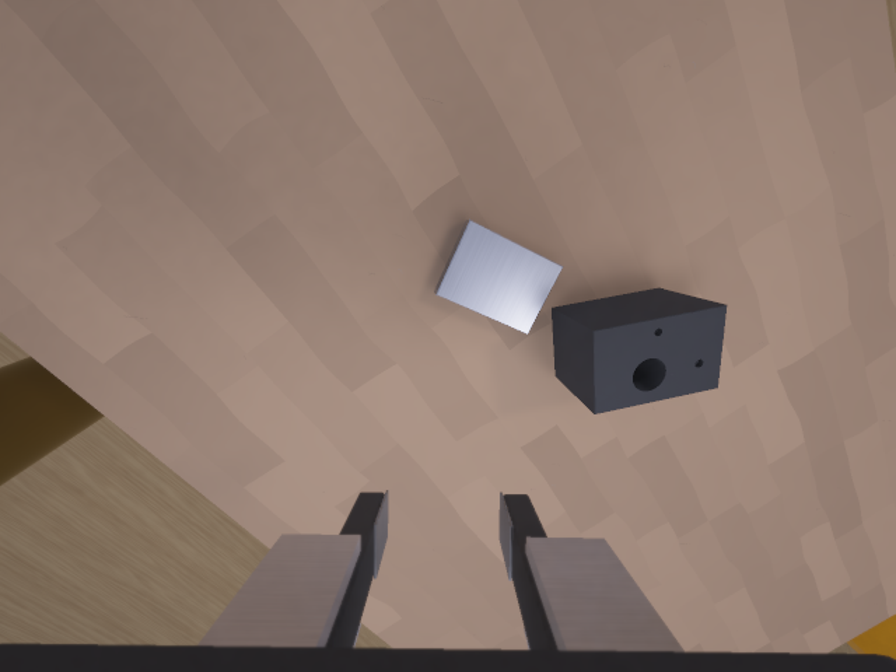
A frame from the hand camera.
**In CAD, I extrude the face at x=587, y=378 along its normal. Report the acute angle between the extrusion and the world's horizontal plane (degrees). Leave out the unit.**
1

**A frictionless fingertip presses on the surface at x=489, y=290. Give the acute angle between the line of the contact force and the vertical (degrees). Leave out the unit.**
0

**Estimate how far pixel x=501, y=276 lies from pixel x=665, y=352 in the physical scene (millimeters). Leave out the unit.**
109

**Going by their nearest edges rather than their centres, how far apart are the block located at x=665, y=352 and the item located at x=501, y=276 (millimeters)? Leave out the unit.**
13

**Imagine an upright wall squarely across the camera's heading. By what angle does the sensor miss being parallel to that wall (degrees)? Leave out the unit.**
71

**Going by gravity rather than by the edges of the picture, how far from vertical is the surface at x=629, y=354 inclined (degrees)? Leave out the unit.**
90

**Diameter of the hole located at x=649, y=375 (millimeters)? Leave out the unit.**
22

